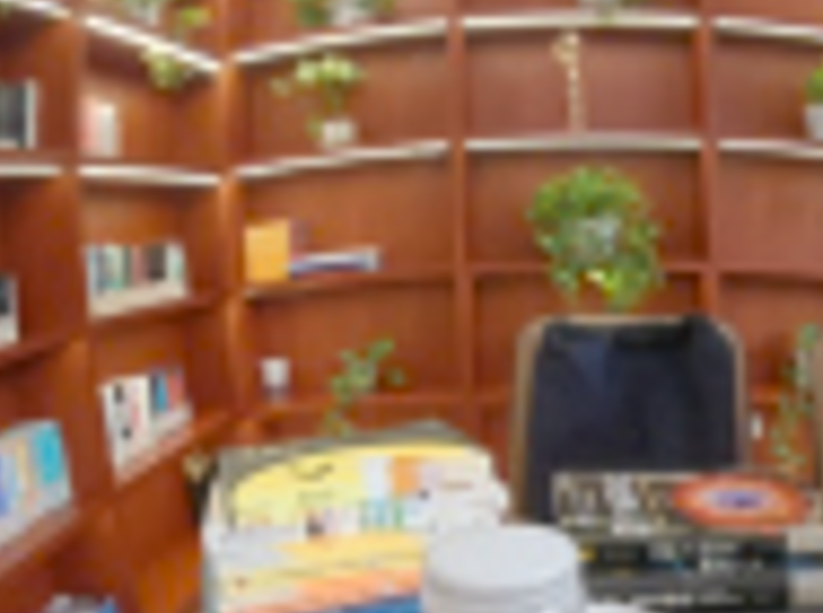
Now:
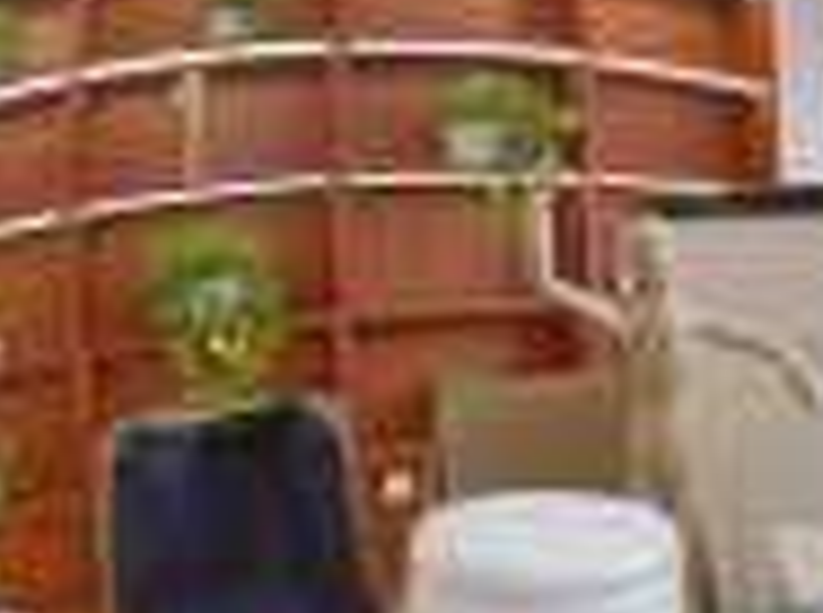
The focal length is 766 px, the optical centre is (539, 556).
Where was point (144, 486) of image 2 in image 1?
[565, 367]
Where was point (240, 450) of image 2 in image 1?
[649, 352]
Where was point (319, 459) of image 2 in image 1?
[719, 366]
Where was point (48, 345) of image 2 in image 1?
[429, 258]
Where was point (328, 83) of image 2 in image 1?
[697, 53]
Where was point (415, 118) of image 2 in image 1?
[778, 93]
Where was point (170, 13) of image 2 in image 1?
out of view
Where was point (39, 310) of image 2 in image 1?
[420, 227]
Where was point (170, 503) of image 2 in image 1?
[588, 385]
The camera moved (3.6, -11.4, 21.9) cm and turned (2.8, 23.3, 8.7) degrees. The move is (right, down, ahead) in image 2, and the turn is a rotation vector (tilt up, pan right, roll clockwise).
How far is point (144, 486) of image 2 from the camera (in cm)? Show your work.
Same point in image 1: (565, 367)
Lens distortion: too large to triangulate
Depth by eye ≈ 87.9 cm
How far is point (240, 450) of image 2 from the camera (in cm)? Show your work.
Same point in image 1: (649, 352)
Lens distortion: too large to triangulate
Depth by eye ≈ 92.6 cm
